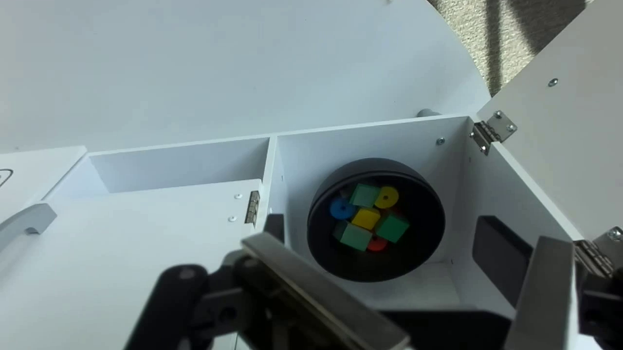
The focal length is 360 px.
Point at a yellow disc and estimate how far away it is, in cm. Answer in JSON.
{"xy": [386, 198], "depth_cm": 38.4}
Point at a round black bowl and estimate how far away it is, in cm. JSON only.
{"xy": [379, 165], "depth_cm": 37.3}
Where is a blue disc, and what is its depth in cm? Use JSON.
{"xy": [342, 207], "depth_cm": 39.2}
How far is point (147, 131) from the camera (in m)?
0.51
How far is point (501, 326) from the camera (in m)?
0.09
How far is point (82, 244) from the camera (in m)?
0.31
